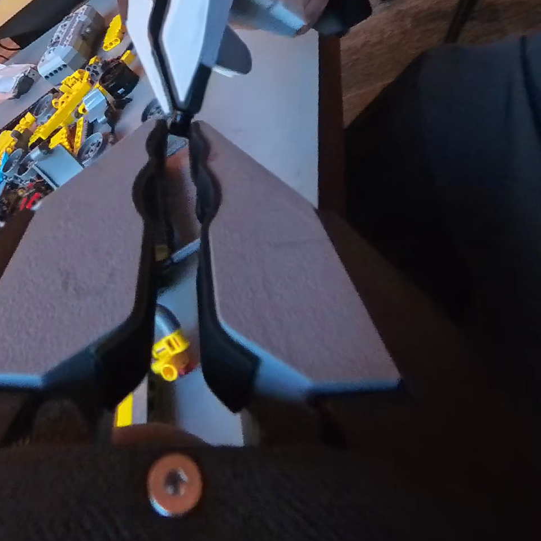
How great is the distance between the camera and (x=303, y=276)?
0.279 ft

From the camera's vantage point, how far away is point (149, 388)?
0.199 m

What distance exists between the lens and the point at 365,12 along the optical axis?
230 mm

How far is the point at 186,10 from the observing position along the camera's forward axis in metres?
0.132

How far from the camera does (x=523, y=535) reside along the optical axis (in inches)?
2.50

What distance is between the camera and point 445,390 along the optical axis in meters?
0.074

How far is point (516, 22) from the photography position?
0.976 metres
